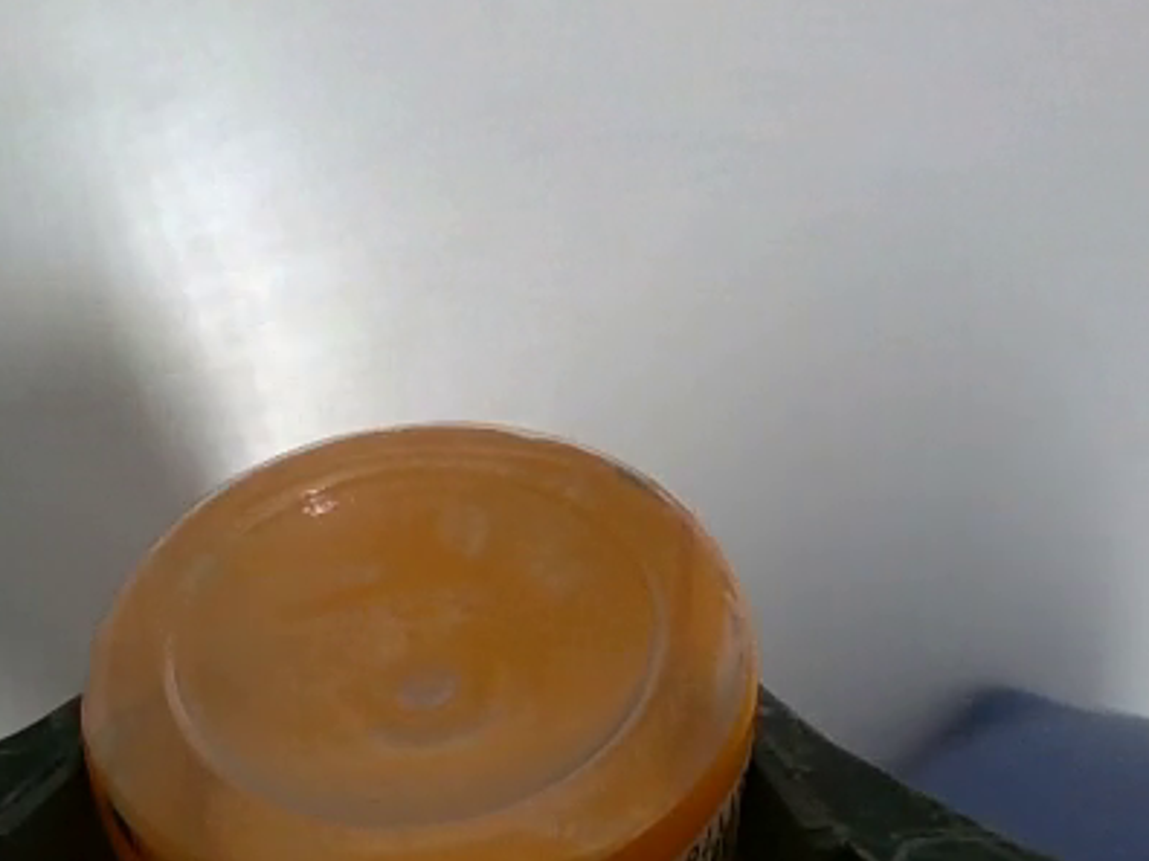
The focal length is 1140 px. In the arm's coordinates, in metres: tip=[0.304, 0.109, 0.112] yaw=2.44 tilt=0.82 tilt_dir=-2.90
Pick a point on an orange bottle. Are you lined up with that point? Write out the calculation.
Orange bottle: at (425, 769)
Spot straight below the gripper: (202, 523)
Gap right in the image ≈ -0.027 m (measured in the arm's xy plane; from this camera angle, the point appears right of the landing spot)
Gap up in the image ≈ 0.012 m (measured in the arm's xy plane; from this camera angle, the point appears below the landing spot)
Image right, in the arm's axes = (cos(yaw), sin(yaw)) = (cos(2.44), sin(2.44)) = (-0.764, 0.645)
Image up, in the arm's axes = (-sin(yaw), cos(yaw)) = (-0.645, -0.764)
Move = gap right * image right + gap up * image up = -0.027 * (-0.764, 0.645) + 0.012 * (-0.645, -0.764) = (0.013, -0.027) m
New position = tip + move = (0.304, 0.109) + (0.013, -0.027) = (0.317, 0.082) m
Distance to move = sqrt(0.013^2 + (-0.027)^2) = 0.030 m
Lined up (within 0.02 m)? 0.030 >= 0.02, so no
